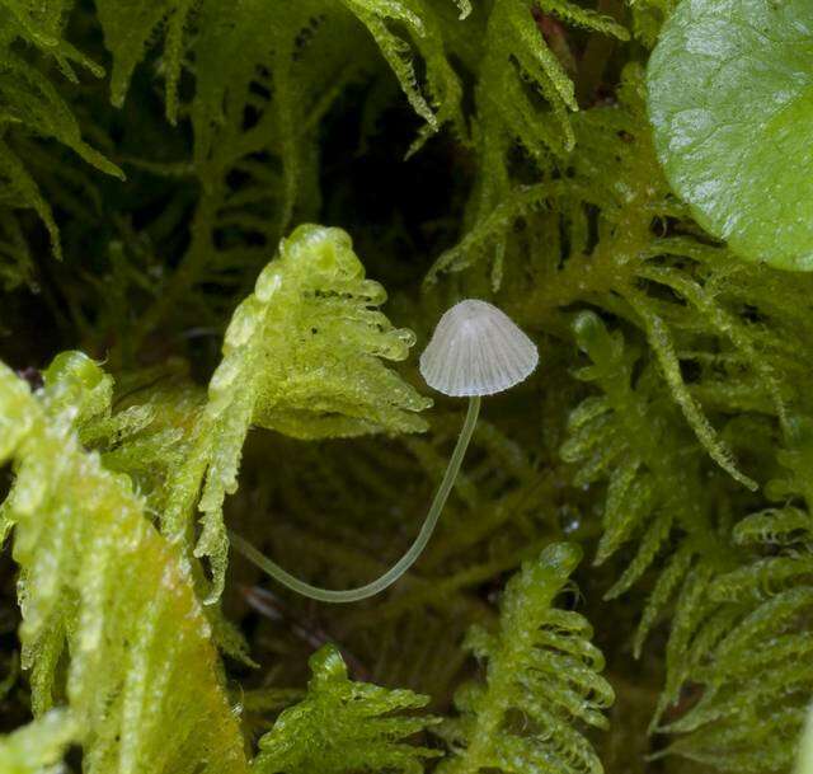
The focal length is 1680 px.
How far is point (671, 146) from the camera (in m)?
0.093
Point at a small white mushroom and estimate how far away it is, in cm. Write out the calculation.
Position in the image: (450, 370)
Opposite edges: (318, 599), (508, 317)
Apparent size = sqrt((508 - 318)^2 + (599 - 317)^2) = 340 px
True size: about 2.0 cm
Distance from the camera = focal length * true size / apparent size = 1680 * 2.0 / 340 = 9.9 cm
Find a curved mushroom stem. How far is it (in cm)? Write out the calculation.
Position in the image: (402, 561)
Opposite edges: (292, 589), (478, 413)
Apparent size = sqrt((478 - 292)^2 + (589 - 413)^2) = 256 px
True size: about 1.5 cm
Distance from the camera = focal length * true size / apparent size = 1680 * 1.5 / 256 = 9.8 cm
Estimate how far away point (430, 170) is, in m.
0.128
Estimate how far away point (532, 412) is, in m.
0.122
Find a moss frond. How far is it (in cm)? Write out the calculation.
Position in the image: (295, 374)
Opposite edges: (183, 536), (363, 270)
Apparent size = sqrt((363 - 183)^2 + (536 - 270)^2) = 321 px
True size: about 1.8 cm
Distance from the camera = focal length * true size / apparent size = 1680 * 1.8 / 321 = 9.4 cm
